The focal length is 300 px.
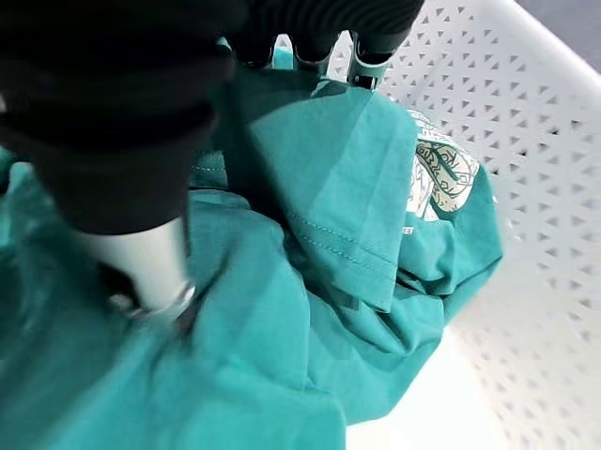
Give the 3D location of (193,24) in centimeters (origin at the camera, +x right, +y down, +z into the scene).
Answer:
(-1.3, -3.1, 4.2)

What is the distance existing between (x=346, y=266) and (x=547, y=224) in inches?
5.88

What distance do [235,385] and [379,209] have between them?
82mm

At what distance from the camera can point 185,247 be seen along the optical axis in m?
0.079

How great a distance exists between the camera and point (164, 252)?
2.80 inches

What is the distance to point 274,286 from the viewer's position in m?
0.105

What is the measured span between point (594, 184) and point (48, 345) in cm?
25.6

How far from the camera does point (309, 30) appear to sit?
81 millimetres

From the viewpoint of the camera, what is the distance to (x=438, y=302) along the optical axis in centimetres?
15.2

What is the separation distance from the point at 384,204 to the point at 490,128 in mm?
140

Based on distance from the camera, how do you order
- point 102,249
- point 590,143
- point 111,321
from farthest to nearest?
point 590,143
point 111,321
point 102,249

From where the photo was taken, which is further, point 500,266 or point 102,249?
point 500,266

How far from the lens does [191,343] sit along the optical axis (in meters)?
0.094

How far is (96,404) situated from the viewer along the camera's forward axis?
0.275 ft

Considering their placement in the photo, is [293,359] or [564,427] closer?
[293,359]

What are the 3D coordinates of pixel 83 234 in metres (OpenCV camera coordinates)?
(-0.043, -0.001, 0.063)

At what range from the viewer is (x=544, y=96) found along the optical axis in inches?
6.82
